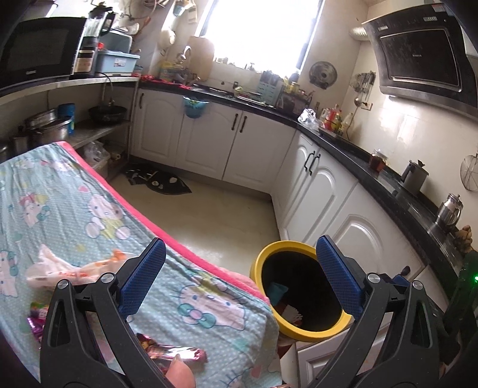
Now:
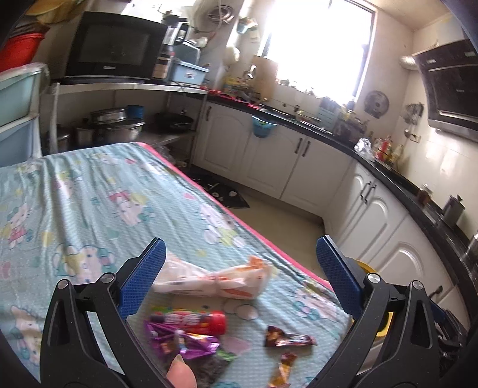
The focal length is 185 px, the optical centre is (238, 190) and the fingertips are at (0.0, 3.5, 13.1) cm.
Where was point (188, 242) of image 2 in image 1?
[71, 237]
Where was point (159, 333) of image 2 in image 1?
[36, 327]
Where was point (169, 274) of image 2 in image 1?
[38, 270]
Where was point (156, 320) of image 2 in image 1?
[33, 314]
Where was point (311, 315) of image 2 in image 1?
[203, 322]
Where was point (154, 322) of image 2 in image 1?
[32, 317]
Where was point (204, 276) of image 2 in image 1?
[66, 272]
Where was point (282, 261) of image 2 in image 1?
[170, 252]
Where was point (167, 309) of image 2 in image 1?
[42, 305]
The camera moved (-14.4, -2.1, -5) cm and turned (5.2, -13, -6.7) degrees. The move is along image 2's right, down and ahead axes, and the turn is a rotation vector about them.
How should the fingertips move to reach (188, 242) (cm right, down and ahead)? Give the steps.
Match in image 1: (71, 237)
Lens distortion: too large to triangulate
Depth by eye ≈ 30.0 cm
Right of the camera ≈ -8.5 cm
Down from the camera ≈ 9.0 cm
From the fingertips = (right, down, depth) - fingertips = (-8.5, 9.0, 30.0) - (0.0, 3.5, 13.1) = (-8.5, 5.5, 16.9) cm
Between the fingers? no
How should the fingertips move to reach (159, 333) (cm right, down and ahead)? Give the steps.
Match in image 1: (36, 327)
Lens distortion: too large to triangulate
Depth by eye ≈ 14.1 cm
Right of the camera ≈ -8.6 cm
Down from the camera ≈ 15.6 cm
From the fingertips = (right, down, depth) - fingertips = (-8.6, 15.6, 14.1) - (0.0, 3.5, 13.1) = (-8.6, 12.1, 1.0) cm
Between the fingers? no
